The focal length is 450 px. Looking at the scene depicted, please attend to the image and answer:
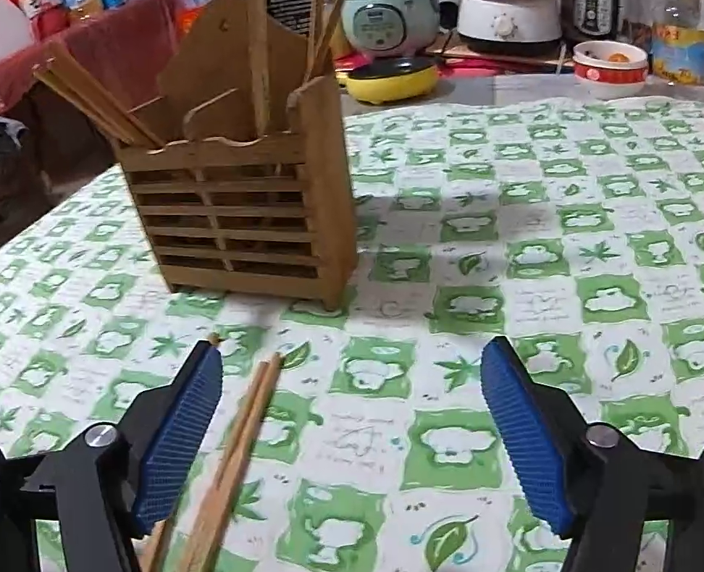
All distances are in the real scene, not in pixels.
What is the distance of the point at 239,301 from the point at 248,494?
149 millimetres

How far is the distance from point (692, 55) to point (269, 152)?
0.660 metres

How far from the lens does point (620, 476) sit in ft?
0.213

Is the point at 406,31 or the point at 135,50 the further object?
the point at 135,50

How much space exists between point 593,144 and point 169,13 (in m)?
2.128

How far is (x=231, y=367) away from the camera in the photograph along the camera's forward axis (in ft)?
0.848

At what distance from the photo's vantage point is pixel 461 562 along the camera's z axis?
151 mm

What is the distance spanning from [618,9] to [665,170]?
0.531 metres

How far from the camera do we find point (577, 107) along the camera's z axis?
50.2 cm

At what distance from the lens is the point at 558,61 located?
29.05 inches

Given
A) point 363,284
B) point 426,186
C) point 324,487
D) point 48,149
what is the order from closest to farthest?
point 324,487, point 363,284, point 426,186, point 48,149

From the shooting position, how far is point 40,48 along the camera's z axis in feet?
4.044

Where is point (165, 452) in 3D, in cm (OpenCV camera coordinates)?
(-3.8, 3.5, 8.2)

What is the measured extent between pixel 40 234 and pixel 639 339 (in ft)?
2.028

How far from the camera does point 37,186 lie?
185.7 cm

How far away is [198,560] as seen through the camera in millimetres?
162

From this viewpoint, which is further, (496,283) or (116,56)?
(116,56)

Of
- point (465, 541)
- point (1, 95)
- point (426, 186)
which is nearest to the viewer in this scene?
point (465, 541)

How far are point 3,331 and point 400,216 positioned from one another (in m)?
0.372

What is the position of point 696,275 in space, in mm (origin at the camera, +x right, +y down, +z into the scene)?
(234, 1, 238)

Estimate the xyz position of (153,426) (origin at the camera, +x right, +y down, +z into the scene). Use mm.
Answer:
(-41, 30, 83)

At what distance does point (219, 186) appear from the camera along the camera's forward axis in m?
0.255

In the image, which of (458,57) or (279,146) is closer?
(279,146)
